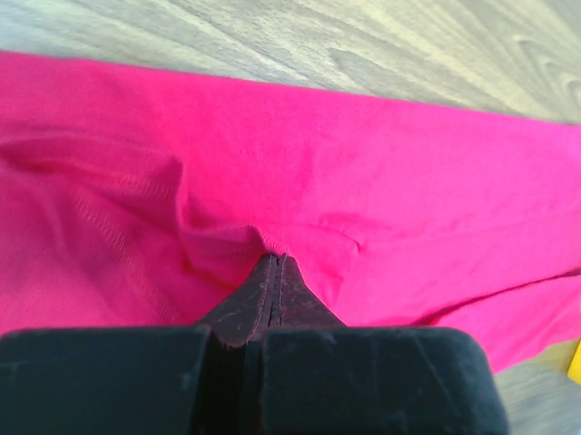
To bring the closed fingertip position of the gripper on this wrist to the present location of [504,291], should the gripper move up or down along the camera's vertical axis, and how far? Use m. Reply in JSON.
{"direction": "down", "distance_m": 0.052}

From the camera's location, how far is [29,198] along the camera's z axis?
0.131 m

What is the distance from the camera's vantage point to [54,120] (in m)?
0.131

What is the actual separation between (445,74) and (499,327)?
268mm

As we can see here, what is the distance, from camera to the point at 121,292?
0.513ft

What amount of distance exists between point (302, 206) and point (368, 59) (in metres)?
0.092

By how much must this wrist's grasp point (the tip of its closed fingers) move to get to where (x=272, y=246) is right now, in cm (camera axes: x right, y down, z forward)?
(-0.5, -0.4, 3.5)

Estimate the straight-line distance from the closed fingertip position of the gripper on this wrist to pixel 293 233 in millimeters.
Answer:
51

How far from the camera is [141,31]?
0.143m

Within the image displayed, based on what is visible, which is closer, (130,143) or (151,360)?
(151,360)

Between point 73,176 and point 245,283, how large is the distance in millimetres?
84

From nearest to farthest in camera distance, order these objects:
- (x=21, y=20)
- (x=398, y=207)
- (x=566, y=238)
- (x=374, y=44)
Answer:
(x=21, y=20) → (x=374, y=44) → (x=398, y=207) → (x=566, y=238)

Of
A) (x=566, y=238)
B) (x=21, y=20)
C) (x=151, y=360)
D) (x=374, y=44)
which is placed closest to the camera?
(x=151, y=360)

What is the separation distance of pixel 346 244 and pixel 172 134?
0.116m

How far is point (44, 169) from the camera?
0.132 m

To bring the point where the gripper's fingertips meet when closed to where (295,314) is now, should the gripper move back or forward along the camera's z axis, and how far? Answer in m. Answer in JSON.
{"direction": "back", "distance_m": 0.066}

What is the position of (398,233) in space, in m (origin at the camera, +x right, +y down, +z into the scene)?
(0.072, 0.007, 0.243)

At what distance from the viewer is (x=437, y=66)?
230 millimetres

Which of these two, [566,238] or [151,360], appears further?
[566,238]

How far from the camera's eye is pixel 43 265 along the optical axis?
0.454 feet

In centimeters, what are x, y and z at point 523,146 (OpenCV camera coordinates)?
(19.2, -6.4, 29.3)

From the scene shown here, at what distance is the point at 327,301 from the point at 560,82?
285 mm

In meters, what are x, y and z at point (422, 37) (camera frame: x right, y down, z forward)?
(0.080, -0.114, 0.217)

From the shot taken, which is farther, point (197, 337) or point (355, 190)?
point (355, 190)

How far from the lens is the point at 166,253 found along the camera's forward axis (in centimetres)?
16.2

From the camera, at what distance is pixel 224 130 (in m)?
0.164

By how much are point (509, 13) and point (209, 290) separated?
0.914ft
